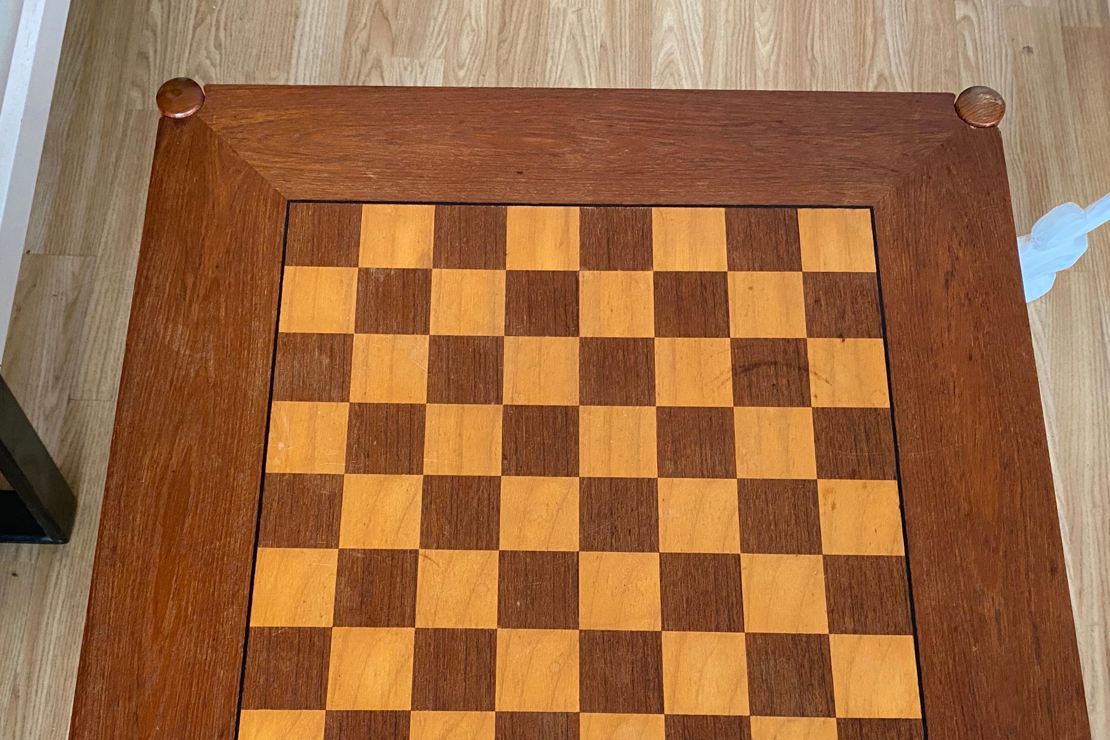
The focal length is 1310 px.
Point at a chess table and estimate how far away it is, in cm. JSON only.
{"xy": [581, 558], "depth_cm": 80.8}
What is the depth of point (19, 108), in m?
0.895
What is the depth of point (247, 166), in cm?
89.4
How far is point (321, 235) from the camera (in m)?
0.881
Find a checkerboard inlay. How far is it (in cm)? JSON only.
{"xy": [579, 513], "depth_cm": 81.7}
